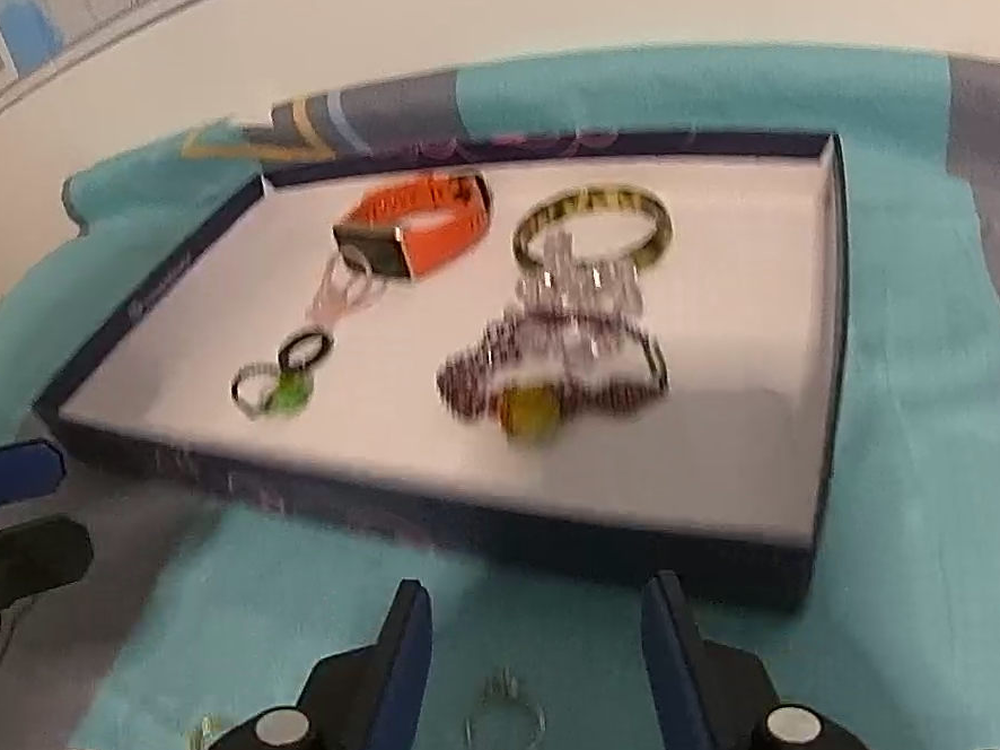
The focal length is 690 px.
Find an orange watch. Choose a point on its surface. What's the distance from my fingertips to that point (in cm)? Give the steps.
Where the fingertips would meet: pixel (538, 618), depth ≈ 12.9 cm
Orange watch: pixel (462, 219), depth ≈ 27.1 cm
Ahead = object depth - fingertip depth = 27.1 - 12.9 = 14.2 cm
Right of the fingertips ≈ -3.0 cm
Down from the fingertips ≈ -12.1 cm
Total distance = √(ahead² + right² + down²) = √(14.2² + (-3.0)² + (-12.1)²) = 18.9 cm
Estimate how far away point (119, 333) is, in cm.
27.9
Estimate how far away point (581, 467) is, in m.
0.190
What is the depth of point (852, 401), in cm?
18.4
